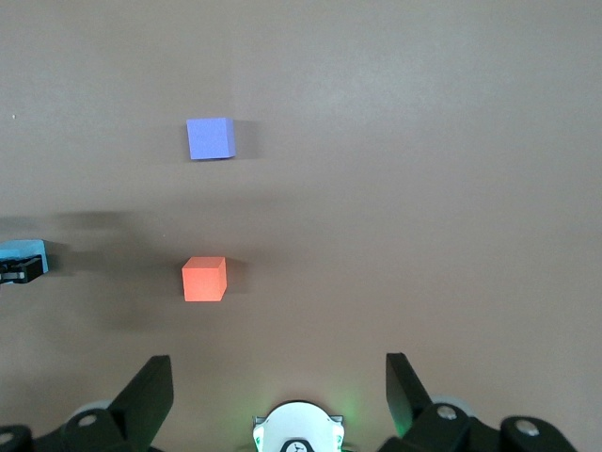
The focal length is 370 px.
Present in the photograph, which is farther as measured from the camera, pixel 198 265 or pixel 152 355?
pixel 152 355

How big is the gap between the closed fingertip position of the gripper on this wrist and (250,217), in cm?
50.0

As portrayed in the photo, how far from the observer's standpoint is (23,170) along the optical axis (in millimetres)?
634

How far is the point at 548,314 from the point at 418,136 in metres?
0.432

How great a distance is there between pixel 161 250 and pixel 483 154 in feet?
1.950

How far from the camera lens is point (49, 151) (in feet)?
2.051

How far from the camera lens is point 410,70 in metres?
0.588

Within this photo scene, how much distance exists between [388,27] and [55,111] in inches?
22.35

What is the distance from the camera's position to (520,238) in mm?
655

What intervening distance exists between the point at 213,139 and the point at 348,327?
0.423 metres

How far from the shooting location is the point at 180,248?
2.186 feet

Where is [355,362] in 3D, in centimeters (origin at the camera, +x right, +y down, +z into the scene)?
(10.3, 26.7, 72.1)

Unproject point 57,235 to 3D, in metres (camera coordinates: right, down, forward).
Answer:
(-0.451, 0.015, 0.663)

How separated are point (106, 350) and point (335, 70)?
68.2 centimetres

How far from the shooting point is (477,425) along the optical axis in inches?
4.11

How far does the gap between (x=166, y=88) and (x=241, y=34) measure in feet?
0.495

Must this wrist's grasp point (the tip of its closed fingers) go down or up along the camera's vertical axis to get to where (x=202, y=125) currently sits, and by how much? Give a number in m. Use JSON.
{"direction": "up", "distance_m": 0.214}

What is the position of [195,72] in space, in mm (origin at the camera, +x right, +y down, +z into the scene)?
(-177, -253, 592)

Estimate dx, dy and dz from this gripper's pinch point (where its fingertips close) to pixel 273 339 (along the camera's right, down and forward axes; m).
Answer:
(-0.048, 0.159, 0.546)

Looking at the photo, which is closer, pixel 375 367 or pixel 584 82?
pixel 584 82

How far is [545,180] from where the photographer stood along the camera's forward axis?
62.9cm

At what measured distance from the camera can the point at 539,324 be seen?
27.43 inches

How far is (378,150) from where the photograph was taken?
2.034ft

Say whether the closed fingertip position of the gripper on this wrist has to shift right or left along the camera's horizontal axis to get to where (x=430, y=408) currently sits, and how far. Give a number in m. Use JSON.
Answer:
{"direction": "right", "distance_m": 0.048}
